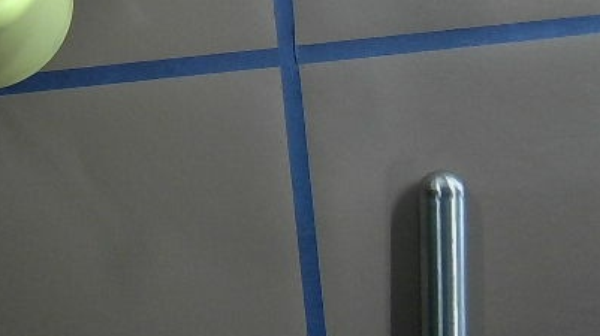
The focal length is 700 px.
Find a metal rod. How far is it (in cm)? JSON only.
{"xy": [445, 196], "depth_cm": 34.6}
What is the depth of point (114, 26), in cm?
35.8
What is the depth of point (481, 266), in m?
0.366
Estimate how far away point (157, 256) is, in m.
0.362
